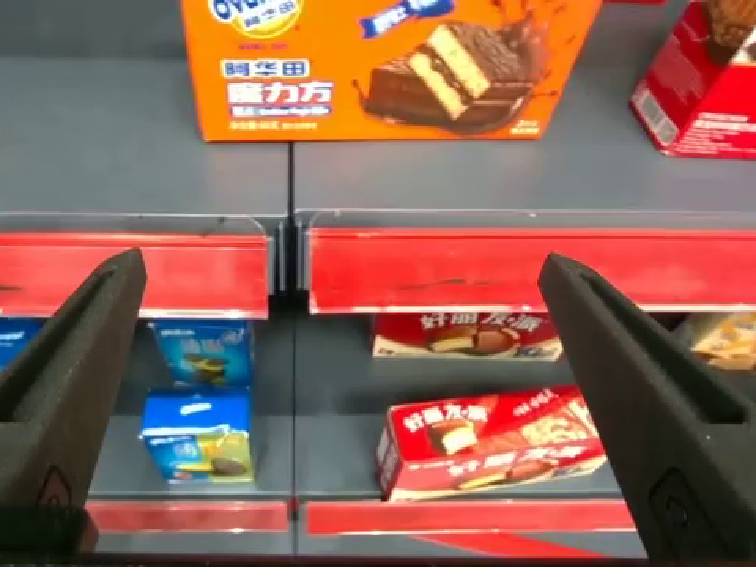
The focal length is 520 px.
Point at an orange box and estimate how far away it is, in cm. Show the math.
Location: (320, 70)
Endpoints: (192, 70), (570, 70)
Span in pixels = 570 - 192 = 378 px
Actual span ~ 17.1 cm
Depth = focal length * actual span / span in pixels = 520 * 17.1 / 378 = 23.5 cm
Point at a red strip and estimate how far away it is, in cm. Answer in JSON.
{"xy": [383, 268], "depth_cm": 23.4}
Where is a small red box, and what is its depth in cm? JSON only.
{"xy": [498, 440], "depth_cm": 47.3}
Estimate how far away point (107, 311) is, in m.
0.100
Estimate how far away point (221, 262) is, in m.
0.231
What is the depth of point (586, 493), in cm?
54.5
